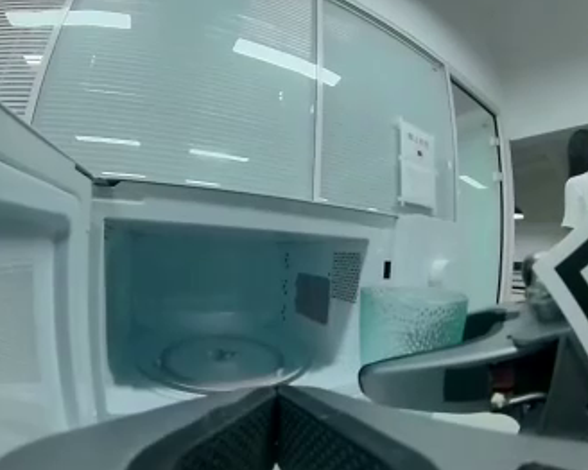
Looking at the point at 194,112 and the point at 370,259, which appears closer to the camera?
the point at 370,259

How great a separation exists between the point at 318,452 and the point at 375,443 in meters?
0.02

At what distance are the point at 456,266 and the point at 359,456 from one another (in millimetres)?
327

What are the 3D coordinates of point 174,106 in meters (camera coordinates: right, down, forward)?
(-0.409, -0.457, 0.856)

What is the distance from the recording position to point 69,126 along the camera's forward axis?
27.12 inches

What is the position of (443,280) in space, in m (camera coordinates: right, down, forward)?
(0.184, 0.053, 0.308)

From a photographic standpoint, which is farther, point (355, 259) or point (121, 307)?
point (121, 307)

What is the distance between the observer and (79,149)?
707 millimetres

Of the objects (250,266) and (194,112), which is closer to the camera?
(250,266)

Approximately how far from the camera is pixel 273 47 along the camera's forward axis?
105.0 cm

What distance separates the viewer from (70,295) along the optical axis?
0.473 ft

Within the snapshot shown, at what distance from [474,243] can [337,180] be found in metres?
1.39

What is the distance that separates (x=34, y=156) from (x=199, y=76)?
3.274 ft

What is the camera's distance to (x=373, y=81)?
1.32 meters

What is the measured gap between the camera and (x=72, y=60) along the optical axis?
2.249 ft

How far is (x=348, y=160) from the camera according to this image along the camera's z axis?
1.21 m

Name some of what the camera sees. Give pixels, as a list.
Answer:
- glass turntable (219, 361)

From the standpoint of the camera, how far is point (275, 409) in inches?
3.64
